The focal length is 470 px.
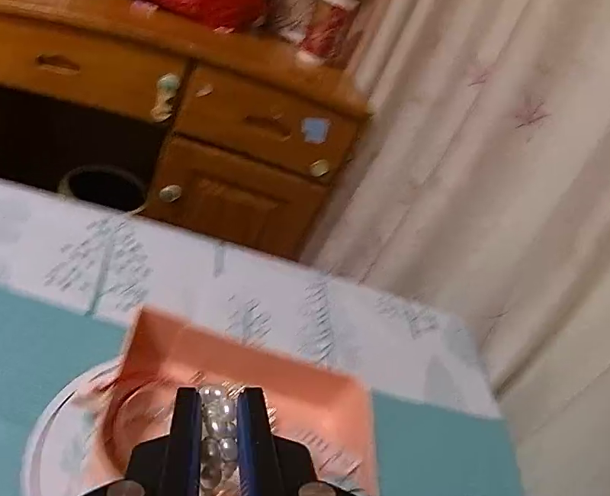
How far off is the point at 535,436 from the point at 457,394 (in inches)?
3.88

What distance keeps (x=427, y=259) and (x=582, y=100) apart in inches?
12.18

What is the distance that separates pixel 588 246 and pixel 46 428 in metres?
0.500

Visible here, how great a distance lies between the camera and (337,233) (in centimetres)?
89.8

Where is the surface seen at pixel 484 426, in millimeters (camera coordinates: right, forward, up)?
(192, 433, -175)

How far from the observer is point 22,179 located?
114.6 cm

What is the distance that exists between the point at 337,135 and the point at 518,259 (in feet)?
1.532

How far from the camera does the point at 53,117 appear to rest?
43.70 inches

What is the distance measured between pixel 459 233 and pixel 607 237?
0.235 meters

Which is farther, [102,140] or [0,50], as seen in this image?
[102,140]

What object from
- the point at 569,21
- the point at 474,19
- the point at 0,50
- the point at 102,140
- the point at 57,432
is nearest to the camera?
the point at 57,432

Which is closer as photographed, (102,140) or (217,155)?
(217,155)

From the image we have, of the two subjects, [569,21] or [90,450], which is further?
[569,21]

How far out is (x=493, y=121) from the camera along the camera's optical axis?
1.790 feet

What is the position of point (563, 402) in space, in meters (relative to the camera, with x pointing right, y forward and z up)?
(0.264, 0.399, -0.143)

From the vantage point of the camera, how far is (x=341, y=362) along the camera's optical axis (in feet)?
1.354

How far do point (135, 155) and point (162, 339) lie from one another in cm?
100.7

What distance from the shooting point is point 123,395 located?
0.838ft

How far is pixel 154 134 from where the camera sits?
961mm

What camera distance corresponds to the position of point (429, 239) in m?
0.637

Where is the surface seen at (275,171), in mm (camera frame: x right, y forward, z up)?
(-56, 925, 152)

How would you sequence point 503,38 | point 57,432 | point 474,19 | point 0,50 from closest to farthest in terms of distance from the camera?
point 57,432
point 503,38
point 474,19
point 0,50

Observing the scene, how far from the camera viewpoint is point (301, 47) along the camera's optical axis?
100.1cm
